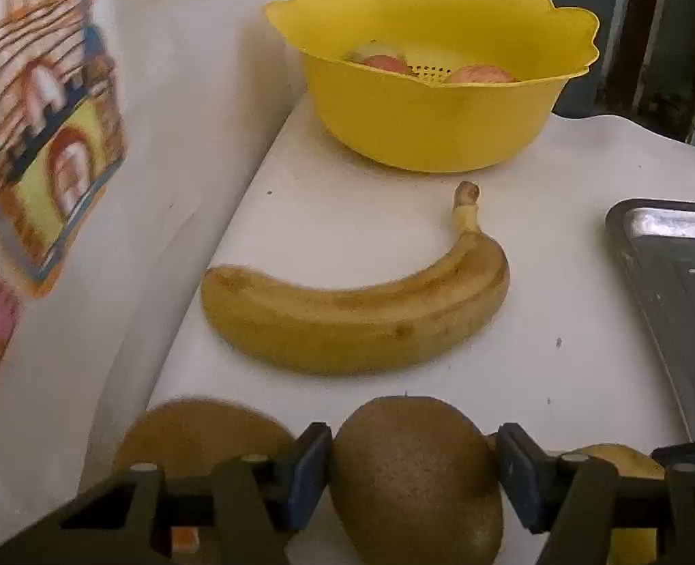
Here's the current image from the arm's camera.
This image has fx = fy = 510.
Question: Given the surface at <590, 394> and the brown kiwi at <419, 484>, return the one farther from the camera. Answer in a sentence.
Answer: The surface at <590, 394> is further away.

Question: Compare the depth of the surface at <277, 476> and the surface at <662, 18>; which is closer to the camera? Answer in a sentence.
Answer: The surface at <277, 476> is the nearer one.

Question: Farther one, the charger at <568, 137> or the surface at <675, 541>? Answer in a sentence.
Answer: No charger in view, so I can't say.

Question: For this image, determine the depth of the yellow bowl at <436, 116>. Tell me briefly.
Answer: 26.1 cm.

